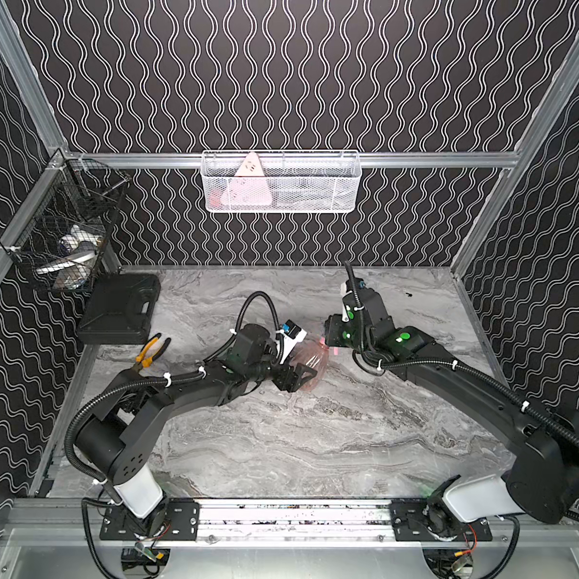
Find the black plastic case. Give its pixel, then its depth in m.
(120, 307), 1.058 m
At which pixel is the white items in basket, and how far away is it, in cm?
(79, 246), 88.0 cm
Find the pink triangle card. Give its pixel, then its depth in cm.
(247, 186), 91.6 cm
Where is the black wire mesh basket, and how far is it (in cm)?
(61, 246), 85.8 cm
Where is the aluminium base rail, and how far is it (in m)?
(34, 523), 0.770 m
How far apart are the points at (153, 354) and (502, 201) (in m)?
1.077
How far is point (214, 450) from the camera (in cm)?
85.8
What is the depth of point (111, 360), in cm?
100.6
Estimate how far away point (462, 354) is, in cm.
102.0
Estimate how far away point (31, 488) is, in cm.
84.6
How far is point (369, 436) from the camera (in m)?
0.879
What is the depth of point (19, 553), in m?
0.731
